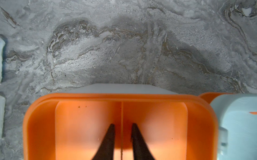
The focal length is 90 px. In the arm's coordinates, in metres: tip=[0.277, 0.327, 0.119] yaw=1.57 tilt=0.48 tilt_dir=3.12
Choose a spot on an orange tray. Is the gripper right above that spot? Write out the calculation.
Orange tray: at (83, 124)
Spot straight below the gripper: (125, 128)
Gap right in the image ≈ -0.047 m
Gap up in the image ≈ 0.001 m
Image right, in the arm's axes = (cos(yaw), sin(yaw)) = (cos(1.57), sin(1.57)) = (0.001, 1.000)
Image up, in the arm's axes = (-sin(yaw), cos(yaw)) = (-1.000, 0.001)
Move = gap right × image right + gap up × image up = -0.047 × (0.001, 1.000) + 0.001 × (-1.000, 0.001) = (-0.001, -0.047) m
Target = tip + move = (0.277, 0.327) + (-0.001, -0.047) = (0.276, 0.280) m
Length of the move = √((-0.001)² + (-0.047)²) = 0.047 m
Lined up (within 0.02 m)? 0.047 ≥ 0.02, so no
